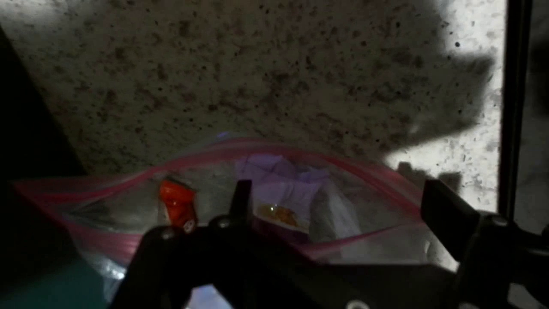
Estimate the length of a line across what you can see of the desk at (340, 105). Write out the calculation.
True size ≈ 28.2 cm
Endpoints: (47, 105), (501, 105)
Size in pixels = 501 − 47 = 454 px
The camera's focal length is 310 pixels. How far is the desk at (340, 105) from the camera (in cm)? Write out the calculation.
Distance from the camera = focal length × true size / size in pixels = 310 × 28.2 / 454 = 19.3 cm
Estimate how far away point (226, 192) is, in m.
0.23
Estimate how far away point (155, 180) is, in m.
0.23
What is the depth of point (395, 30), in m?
0.16
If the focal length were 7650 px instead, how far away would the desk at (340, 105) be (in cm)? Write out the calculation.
Distance from the camera = focal length × true size / size in pixels = 7650 × 28.2 / 454 = 475.2 cm
